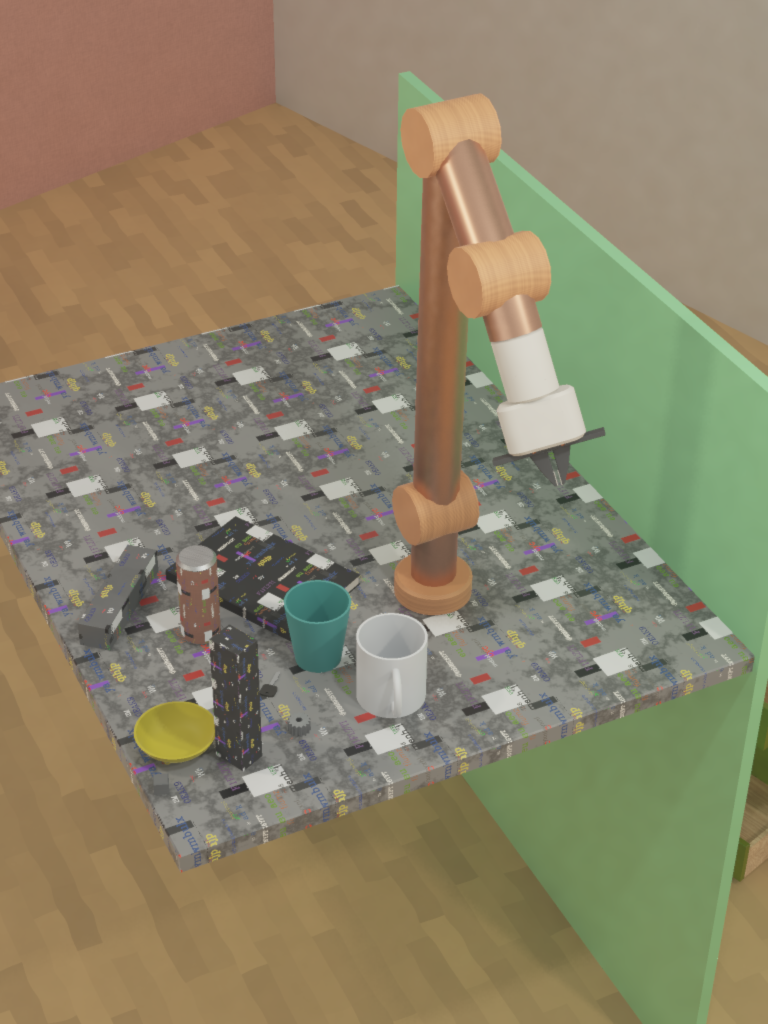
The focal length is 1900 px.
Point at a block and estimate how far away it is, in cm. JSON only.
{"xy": [161, 784], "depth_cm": 231.4}
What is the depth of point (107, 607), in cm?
254.3
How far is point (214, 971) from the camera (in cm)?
326.0
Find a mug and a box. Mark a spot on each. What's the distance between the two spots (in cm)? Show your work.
Mug: at (391, 665), depth ≈ 238.0 cm
Box: at (118, 597), depth ≈ 256.0 cm
Difference across the image ≈ 37.4 cm
Depth difference = 256.0 - 238.0 = 18.0 cm
Straight-line distance = sqrt(difference across the image^2 + depth difference^2) = sqrt(37.4^2 + 18.0^2) = 41.5 cm
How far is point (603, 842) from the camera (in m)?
3.132
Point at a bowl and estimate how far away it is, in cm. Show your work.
Location: (175, 731)
Edge pixels: (134, 732), (214, 732)
Size in pixels = 214 - 134 = 80 px
True size ≈ 10.0 cm
Distance from the camera = focal length * true size / size in pixels = 1900 * 10.0 / 80 = 237.5 cm
